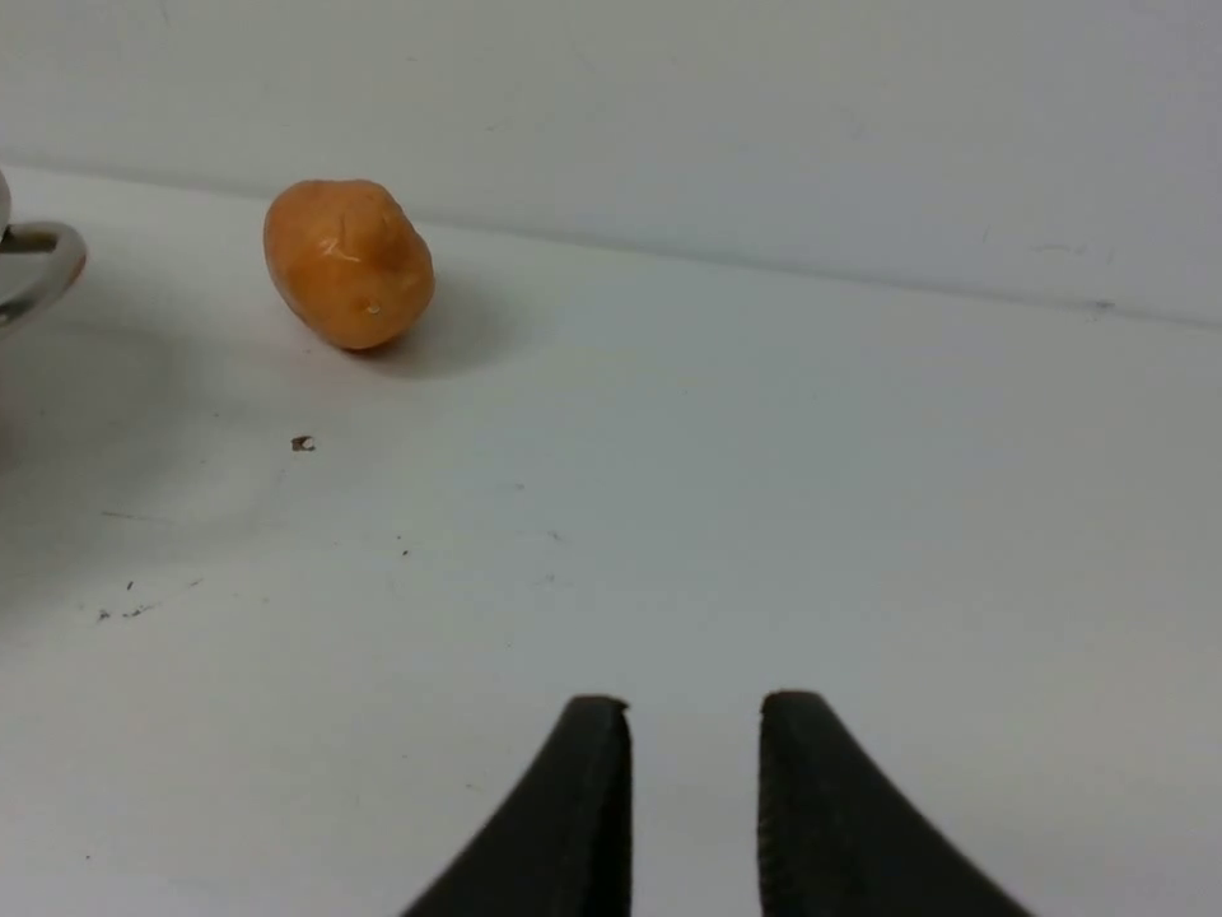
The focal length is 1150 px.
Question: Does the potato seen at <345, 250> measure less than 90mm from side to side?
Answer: yep

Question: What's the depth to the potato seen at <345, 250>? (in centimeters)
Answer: approx. 44cm

